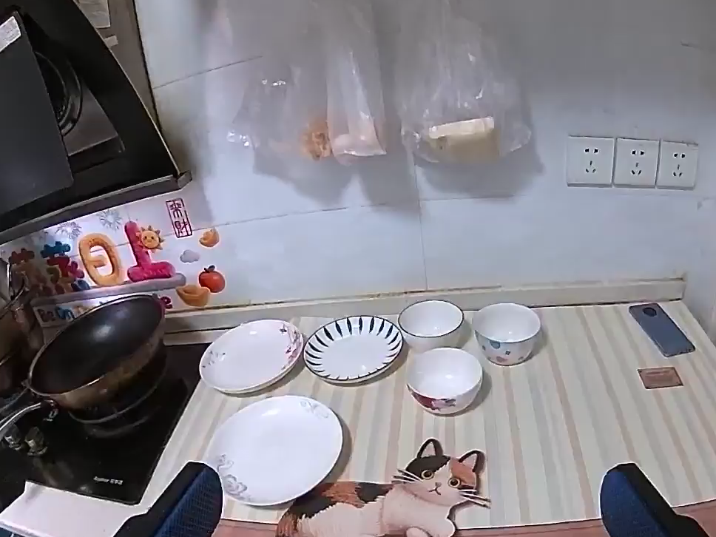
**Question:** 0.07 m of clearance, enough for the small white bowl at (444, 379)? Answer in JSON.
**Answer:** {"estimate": false}

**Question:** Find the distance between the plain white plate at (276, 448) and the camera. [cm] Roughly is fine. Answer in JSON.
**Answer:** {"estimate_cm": 63}

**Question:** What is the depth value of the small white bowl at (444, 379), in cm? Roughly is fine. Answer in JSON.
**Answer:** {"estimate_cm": 71}

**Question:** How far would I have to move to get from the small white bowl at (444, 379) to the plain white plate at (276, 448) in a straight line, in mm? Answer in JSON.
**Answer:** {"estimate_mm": 278}

